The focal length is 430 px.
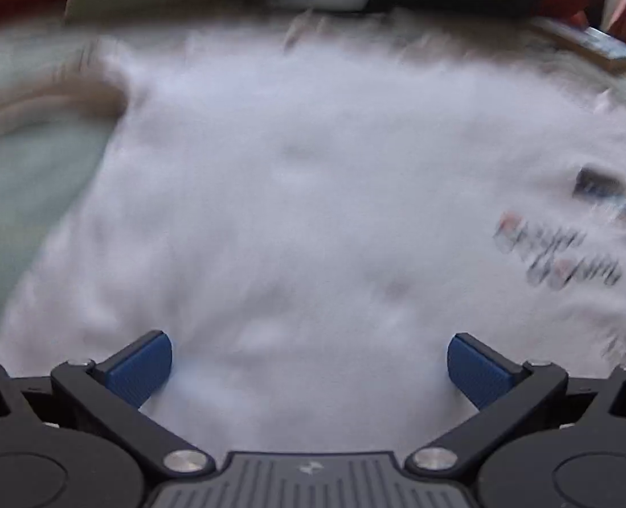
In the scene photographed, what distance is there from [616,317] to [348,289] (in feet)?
0.50

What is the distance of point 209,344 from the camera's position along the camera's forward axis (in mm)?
174

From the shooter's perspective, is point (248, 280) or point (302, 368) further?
point (248, 280)

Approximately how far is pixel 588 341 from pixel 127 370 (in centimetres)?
20.5

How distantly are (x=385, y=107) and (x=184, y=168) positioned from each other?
0.645 ft

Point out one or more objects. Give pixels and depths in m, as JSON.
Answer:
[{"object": "white T-shirt", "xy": [315, 206], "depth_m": 0.253}]

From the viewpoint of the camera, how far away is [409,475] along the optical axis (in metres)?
0.06

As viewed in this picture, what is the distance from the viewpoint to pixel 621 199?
0.918 ft

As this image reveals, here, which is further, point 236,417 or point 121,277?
point 121,277

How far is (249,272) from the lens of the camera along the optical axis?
20.8 centimetres

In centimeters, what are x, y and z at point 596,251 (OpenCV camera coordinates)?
(18.5, 0.0, 23.2)

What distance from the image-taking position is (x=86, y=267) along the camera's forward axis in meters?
0.20

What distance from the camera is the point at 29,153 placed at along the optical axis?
29.7 cm

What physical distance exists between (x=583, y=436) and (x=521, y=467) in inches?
0.62

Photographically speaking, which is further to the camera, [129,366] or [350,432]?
[350,432]

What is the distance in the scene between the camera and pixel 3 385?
0.237 feet

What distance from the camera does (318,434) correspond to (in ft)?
0.48

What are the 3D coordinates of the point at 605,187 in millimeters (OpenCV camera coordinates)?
(246, -53, 293)
